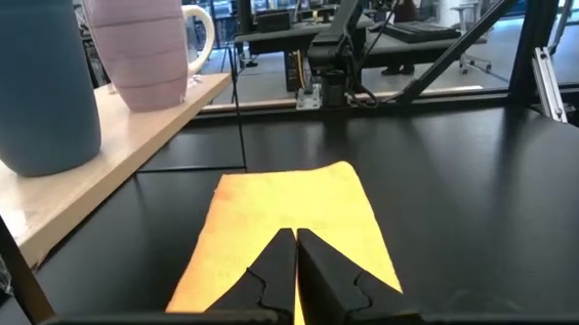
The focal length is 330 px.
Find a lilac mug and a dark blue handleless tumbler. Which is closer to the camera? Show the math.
Lilac mug: pixel (135, 26), depth ≈ 27.2 cm
Dark blue handleless tumbler: pixel (10, 65), depth ≈ 16.7 cm
Depths: 16.7 < 27.2
Closer: dark blue handleless tumbler
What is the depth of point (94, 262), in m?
0.353
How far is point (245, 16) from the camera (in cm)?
114.1
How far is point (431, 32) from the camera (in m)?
1.037
